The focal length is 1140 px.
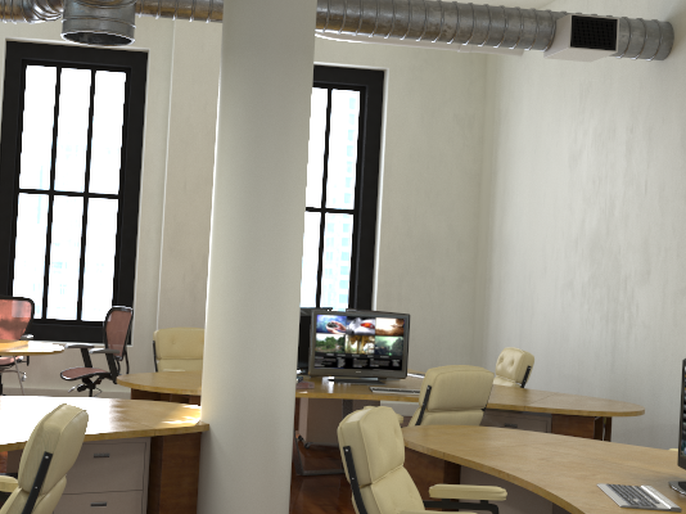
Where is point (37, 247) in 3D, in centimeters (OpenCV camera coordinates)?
(-512, -16, 1870)

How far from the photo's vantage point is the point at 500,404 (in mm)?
8176

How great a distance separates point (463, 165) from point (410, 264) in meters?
1.30

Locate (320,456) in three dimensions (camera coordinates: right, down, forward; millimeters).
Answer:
(-206, 1718, 9865)

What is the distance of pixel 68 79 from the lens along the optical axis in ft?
62.1

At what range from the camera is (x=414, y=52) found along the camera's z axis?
13.2m

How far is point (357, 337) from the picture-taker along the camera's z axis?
8.96 metres

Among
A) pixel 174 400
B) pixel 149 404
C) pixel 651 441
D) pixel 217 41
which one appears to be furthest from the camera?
pixel 217 41

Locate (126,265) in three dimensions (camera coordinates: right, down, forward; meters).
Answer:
(-2.43, 0.10, 12.60)

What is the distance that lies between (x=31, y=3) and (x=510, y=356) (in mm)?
5022

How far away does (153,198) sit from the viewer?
12487 mm

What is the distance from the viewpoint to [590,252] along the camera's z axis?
34.9 ft

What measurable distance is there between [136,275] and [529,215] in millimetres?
4257

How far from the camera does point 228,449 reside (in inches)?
239

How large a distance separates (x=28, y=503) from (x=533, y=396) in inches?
217

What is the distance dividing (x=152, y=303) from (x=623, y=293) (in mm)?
5129

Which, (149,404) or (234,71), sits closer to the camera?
(234,71)

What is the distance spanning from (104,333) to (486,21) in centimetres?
451

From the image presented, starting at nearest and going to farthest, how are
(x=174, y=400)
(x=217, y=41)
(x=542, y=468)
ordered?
(x=542, y=468) < (x=174, y=400) < (x=217, y=41)

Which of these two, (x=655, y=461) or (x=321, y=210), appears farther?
(x=321, y=210)

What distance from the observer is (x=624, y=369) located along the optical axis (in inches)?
390

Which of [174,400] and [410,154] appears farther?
[410,154]

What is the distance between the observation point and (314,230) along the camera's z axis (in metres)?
21.3
